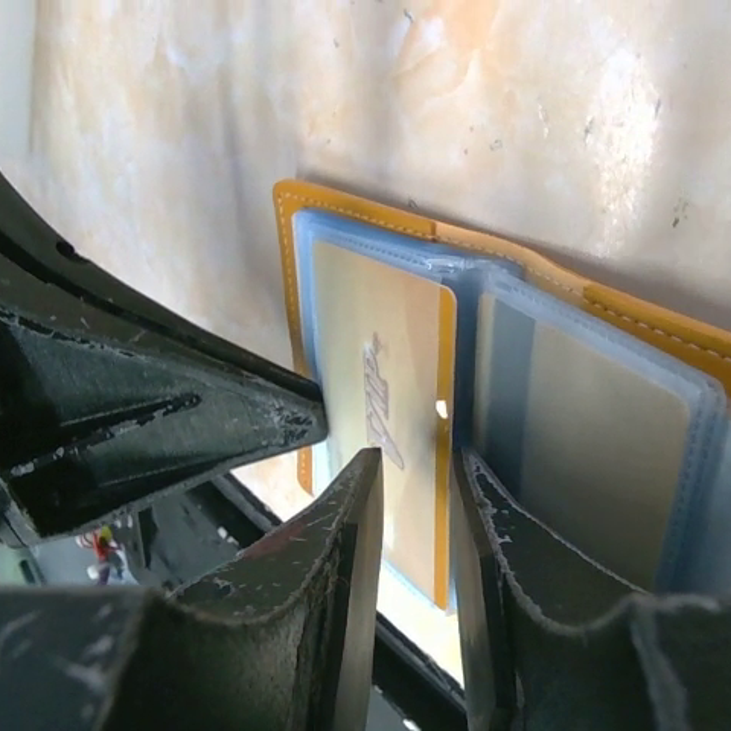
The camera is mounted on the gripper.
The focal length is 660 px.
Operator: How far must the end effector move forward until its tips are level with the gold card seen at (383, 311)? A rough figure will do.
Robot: 0.03 metres
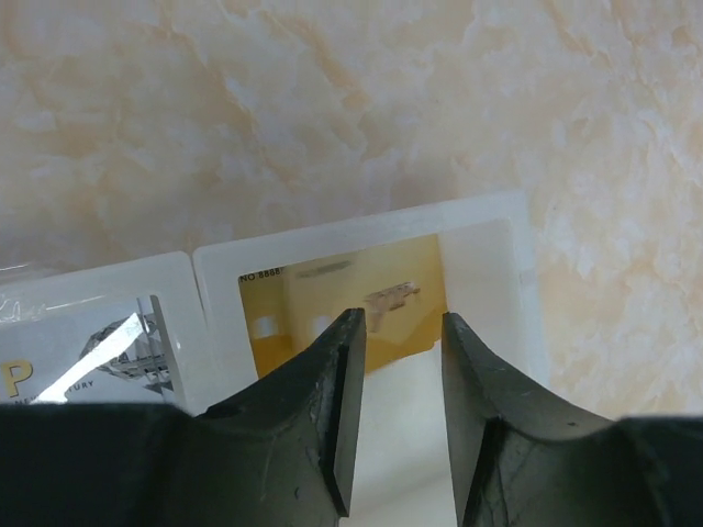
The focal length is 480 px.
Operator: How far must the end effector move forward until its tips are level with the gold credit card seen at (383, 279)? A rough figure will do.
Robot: 0.05 metres
